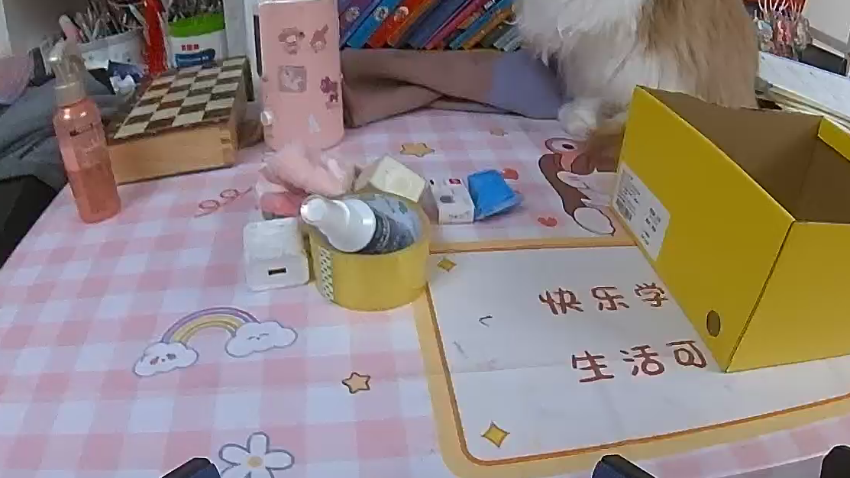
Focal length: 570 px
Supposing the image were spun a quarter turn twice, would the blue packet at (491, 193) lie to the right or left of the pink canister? Left.
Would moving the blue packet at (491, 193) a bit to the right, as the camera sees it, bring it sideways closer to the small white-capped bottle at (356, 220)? No.
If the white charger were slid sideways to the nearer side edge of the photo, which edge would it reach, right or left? Left.
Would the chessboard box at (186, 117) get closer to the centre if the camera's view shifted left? Yes.
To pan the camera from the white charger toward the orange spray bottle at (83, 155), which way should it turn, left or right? Left.
